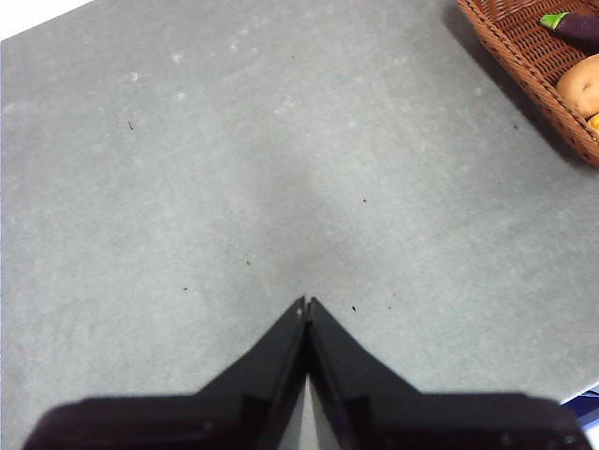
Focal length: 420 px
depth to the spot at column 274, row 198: 49.0 centimetres.
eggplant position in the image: column 573, row 26
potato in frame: Yes.
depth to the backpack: Backpack not visible.
